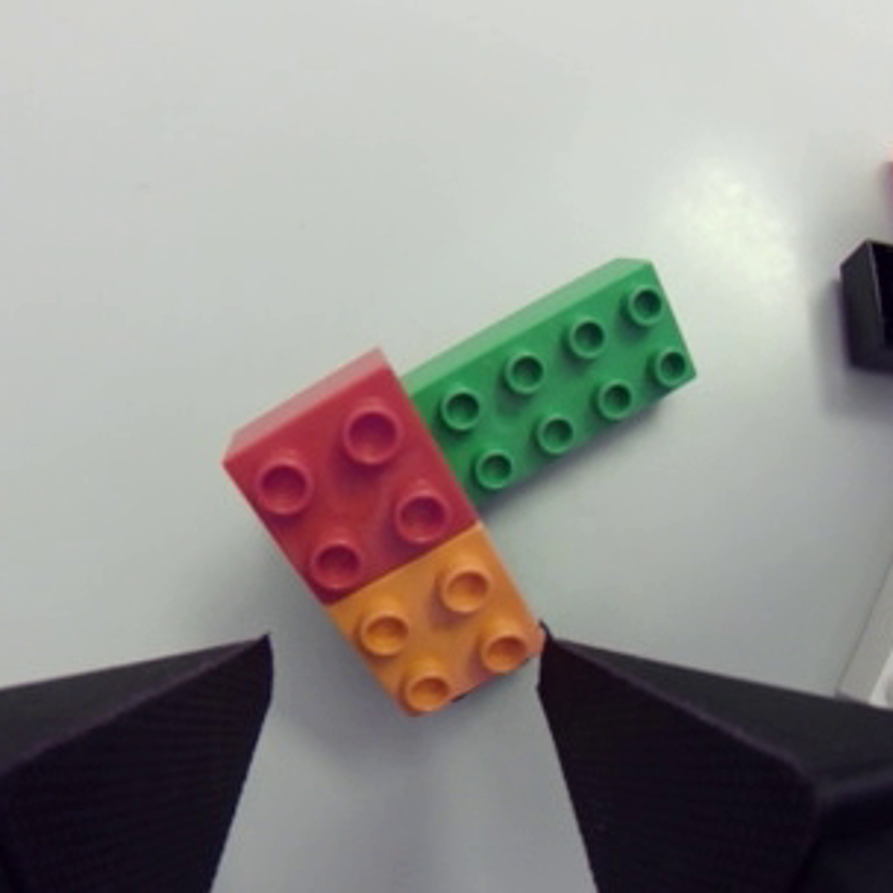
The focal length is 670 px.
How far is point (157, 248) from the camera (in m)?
0.19
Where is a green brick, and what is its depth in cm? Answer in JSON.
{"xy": [559, 371], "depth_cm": 14.3}
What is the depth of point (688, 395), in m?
0.16
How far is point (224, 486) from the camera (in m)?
0.18
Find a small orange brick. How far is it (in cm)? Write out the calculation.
Location: (442, 630)
Opposite edges: (367, 666), (512, 587)
Size in the image = sqrt((512 - 367)^2 + (666 - 587)^2) = 165 px
True size: about 2.9 cm
Depth = focal length * true size / size in the image = 670 * 2.9 / 165 = 11.8 cm
